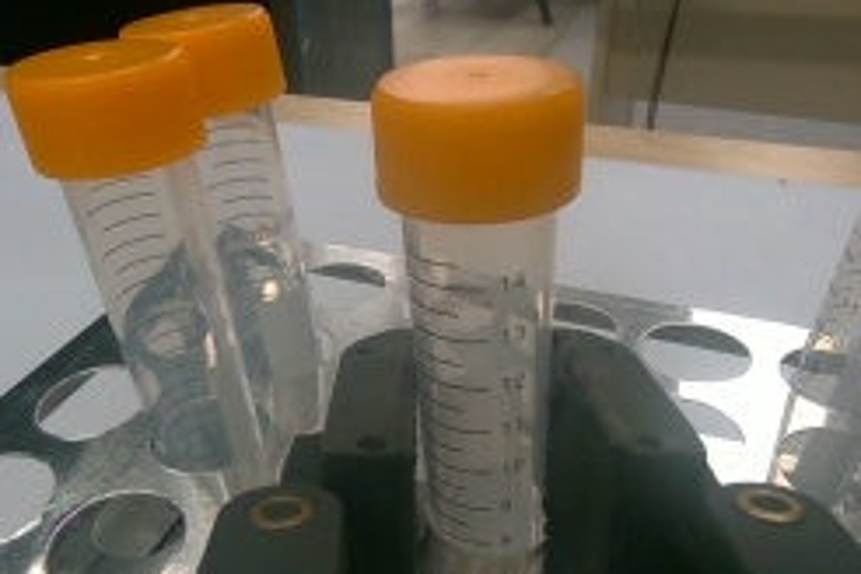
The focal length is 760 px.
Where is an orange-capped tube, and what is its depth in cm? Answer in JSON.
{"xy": [474, 113], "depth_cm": 6.1}
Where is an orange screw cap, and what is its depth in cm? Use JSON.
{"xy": [103, 103], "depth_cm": 8.2}
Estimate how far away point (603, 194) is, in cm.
35.2
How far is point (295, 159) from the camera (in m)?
0.392
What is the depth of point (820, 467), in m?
0.114
